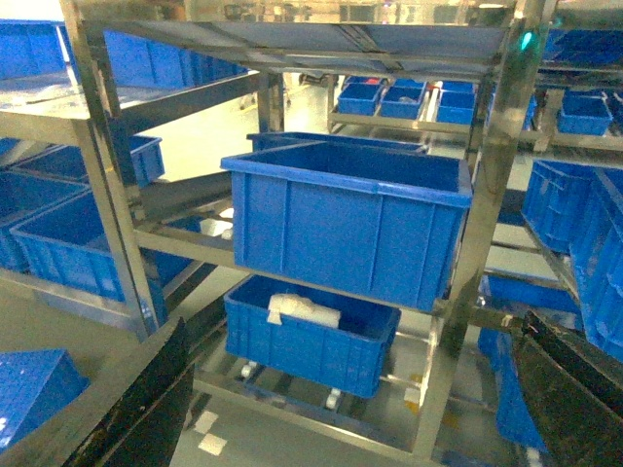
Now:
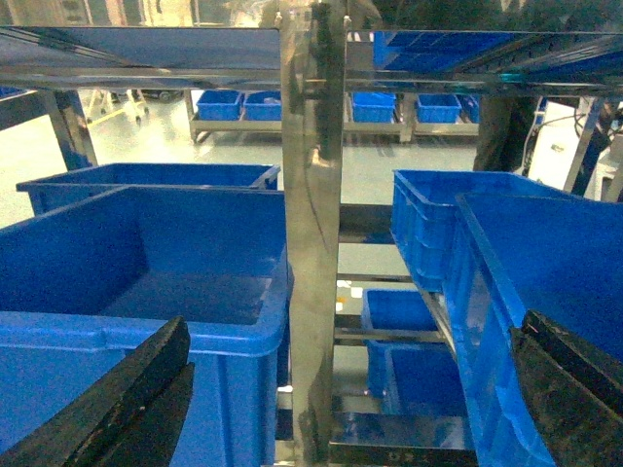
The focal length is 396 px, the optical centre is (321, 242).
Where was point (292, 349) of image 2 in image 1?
[466, 226]
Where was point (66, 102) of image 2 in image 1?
[274, 82]
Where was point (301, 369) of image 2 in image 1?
[468, 241]
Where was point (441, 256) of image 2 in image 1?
[571, 221]
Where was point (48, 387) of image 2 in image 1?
[333, 215]
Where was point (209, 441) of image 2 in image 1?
[412, 264]
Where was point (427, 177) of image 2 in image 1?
[565, 168]
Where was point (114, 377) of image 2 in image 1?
on the gripper
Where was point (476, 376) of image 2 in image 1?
[591, 284]
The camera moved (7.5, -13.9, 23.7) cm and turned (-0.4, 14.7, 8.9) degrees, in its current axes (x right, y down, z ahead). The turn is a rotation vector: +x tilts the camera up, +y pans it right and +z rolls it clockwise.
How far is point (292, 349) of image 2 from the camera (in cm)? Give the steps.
In image 1: (466, 226)
Lens distortion: small
With the camera's turn undone = (466, 226) rotated by (0.4, -14.7, -8.9) degrees = (355, 211)
Parallax in y = 211 − 349 = -138 px
Pixels from centre = 211 − 242 = -31 px
Depth = (focal length × move down − pixels from centre × move ahead) ÷ parallax = (396 × (-13.9) − (-31) × 23.7) ÷ (-138) = (-5504.4 − (-734.7)) ÷ (-138) = -4769.7 ÷ (-138) = 34.6 cm
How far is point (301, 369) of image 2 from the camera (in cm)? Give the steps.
In image 1: (468, 241)
Lens distortion: small
With the camera's turn undone = (468, 241) rotated by (0.4, -14.7, -8.9) degrees = (359, 225)
Parallax in y = 225 − 369 = -144 px
Pixels from centre = 225 − 242 = -17 px
Depth = (focal length × move down − pixels from centre × move ahead) ÷ parallax = (396 × (-13.9) − (-17) × 23.7) ÷ (-144) = (-5504.4 − (-402.9)) ÷ (-144) = -5101.5 ÷ (-144) = 35.4 cm
